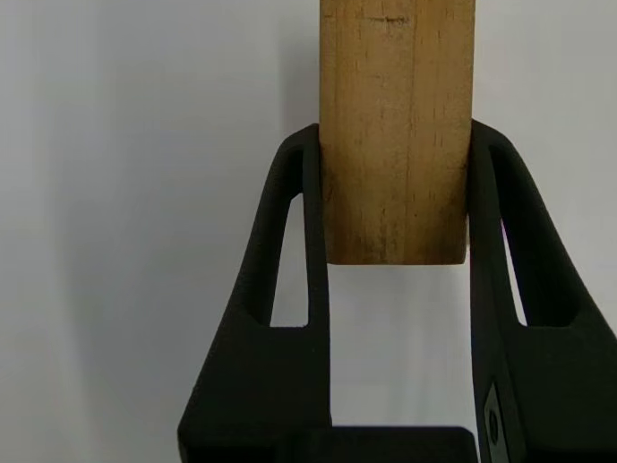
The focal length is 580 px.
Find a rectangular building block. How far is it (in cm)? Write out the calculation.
Position in the image: (398, 104)
Edges: (320, 109), (471, 110)
Apparent size = √((471 - 320)² + (110 - 109)²) = 151 px
Physical size ≈ 3.2 cm
Depth = focal length · physical size / apparent size = 580 · 3.2 / 151 = 12.3 cm
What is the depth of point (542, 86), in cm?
18.7
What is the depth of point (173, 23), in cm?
17.7
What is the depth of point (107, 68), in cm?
17.5
